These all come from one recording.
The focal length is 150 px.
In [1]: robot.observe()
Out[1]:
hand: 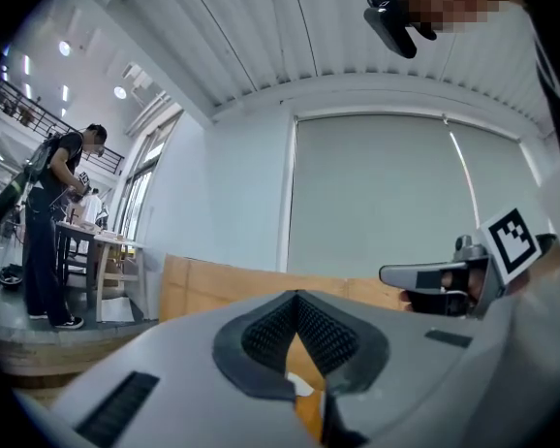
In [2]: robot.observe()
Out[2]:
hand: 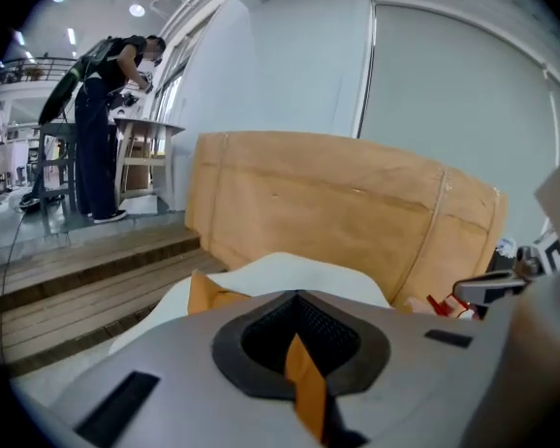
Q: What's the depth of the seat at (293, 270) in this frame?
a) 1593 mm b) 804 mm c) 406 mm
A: c)
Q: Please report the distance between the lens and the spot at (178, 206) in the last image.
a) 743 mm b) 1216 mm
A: b)
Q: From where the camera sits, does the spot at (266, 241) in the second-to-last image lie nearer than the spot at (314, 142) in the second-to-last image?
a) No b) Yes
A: b)
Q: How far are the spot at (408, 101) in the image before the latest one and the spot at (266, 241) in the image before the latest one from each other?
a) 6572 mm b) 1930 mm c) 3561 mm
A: b)
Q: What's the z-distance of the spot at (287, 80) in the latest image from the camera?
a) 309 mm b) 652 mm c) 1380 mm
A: b)
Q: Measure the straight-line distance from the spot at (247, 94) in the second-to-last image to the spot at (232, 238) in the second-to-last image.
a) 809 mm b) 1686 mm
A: b)
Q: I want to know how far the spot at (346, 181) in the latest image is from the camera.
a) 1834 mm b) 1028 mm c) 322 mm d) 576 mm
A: d)
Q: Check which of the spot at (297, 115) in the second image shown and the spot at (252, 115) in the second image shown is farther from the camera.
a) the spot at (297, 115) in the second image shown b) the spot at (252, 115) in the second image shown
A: b)
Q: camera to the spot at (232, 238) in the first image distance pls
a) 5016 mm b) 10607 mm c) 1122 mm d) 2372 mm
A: c)
